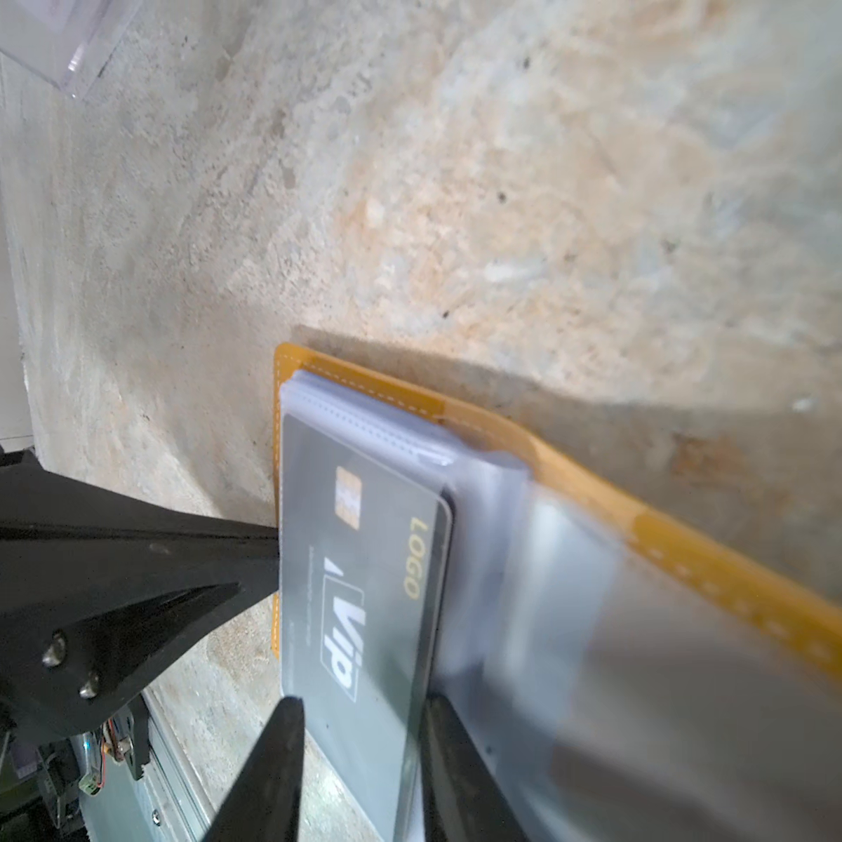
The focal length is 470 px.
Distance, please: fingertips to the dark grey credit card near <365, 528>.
3.6 centimeters away.
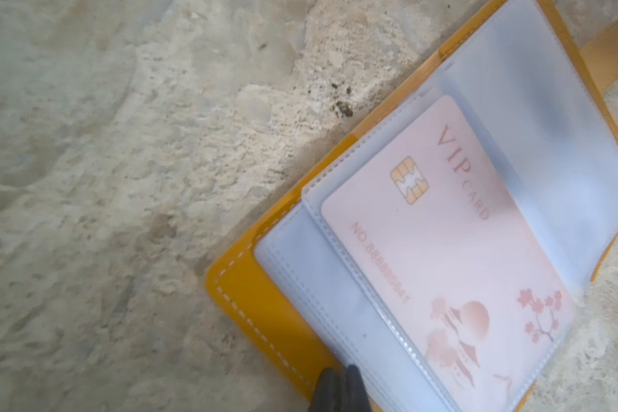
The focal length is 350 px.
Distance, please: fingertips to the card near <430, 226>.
5.1 centimeters away.
